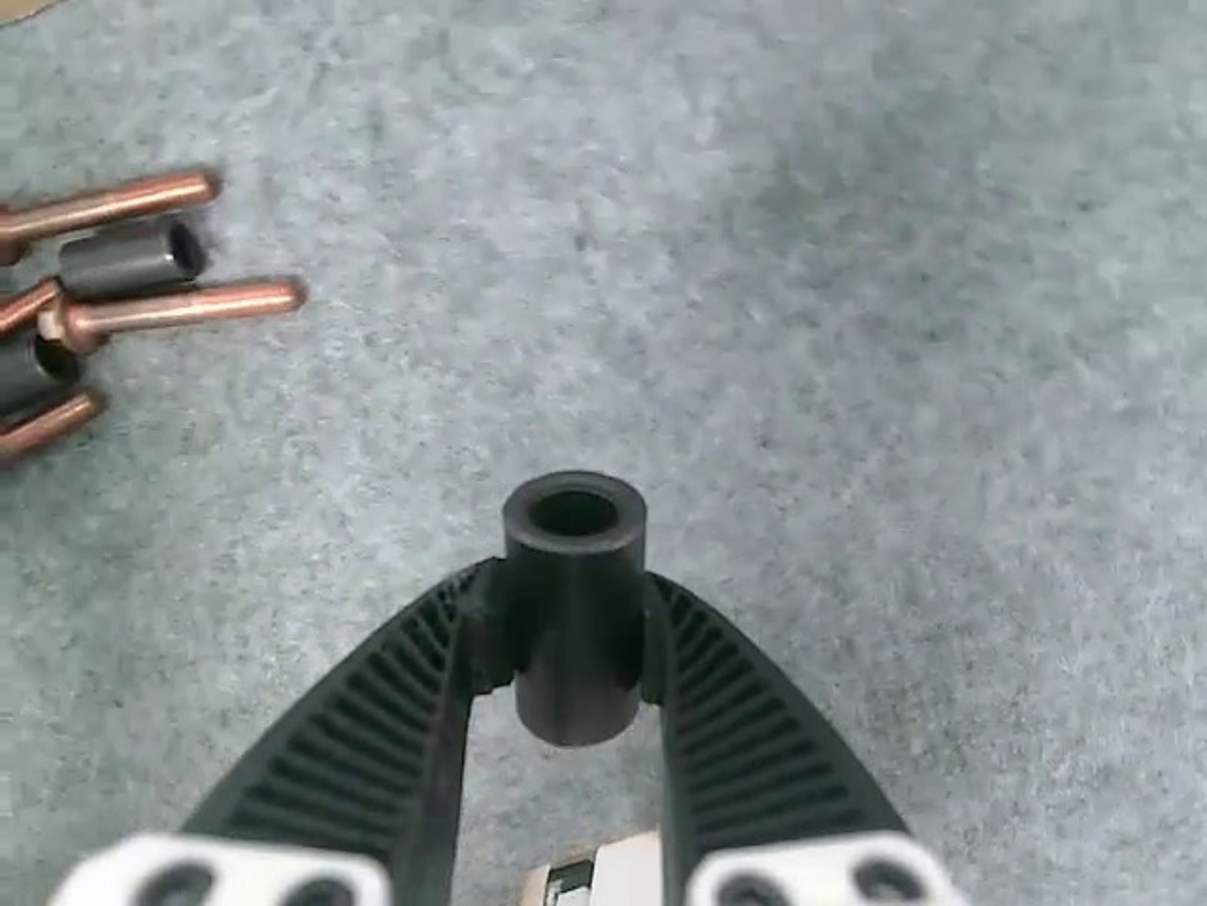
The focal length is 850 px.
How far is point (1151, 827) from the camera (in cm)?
25.4
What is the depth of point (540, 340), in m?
0.257
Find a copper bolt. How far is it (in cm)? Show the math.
Pixel: (72, 325)
Edge pixels: (38, 328), (296, 309)
Apparent span = √((296 - 38)² + (328 - 309)²) = 259 px
Physical span ≈ 7.3 cm
Distance = focal length · physical span / apparent span = 850 · 7.3 / 259 = 24.0 cm
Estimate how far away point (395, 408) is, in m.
0.261
